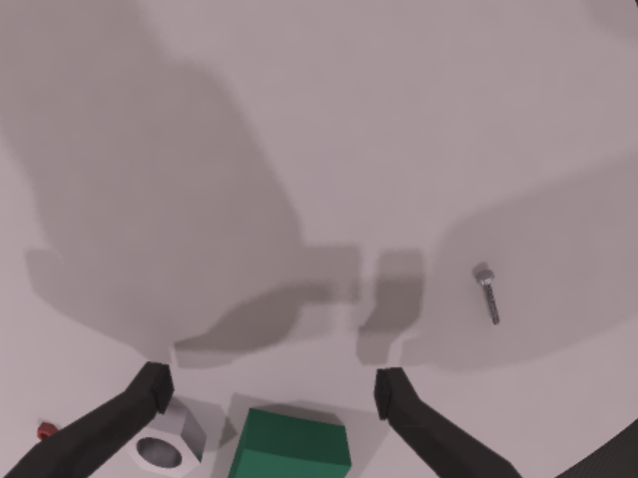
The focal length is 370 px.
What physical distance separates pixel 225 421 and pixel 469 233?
0.417 feet

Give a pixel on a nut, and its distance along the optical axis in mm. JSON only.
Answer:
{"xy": [160, 452], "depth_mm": 140}

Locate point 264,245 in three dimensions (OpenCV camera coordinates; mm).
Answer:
(-18, 2, 123)

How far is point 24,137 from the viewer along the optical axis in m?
0.104

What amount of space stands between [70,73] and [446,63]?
0.129 metres

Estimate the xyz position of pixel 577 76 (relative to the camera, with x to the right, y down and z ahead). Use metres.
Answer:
(0.102, -0.063, 0.111)

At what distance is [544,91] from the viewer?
11.2cm

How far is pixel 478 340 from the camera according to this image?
0.141 meters

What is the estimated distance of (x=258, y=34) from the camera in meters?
0.102

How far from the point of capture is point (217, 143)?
0.112 meters

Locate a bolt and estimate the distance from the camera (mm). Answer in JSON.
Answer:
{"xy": [485, 280], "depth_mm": 125}

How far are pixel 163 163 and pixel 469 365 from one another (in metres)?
0.144

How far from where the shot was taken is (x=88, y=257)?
0.119 metres

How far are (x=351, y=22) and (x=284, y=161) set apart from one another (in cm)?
5.0

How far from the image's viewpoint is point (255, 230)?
0.121 metres

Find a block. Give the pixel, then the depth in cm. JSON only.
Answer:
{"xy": [281, 477], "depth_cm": 12.7}

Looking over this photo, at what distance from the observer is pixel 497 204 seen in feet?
0.407
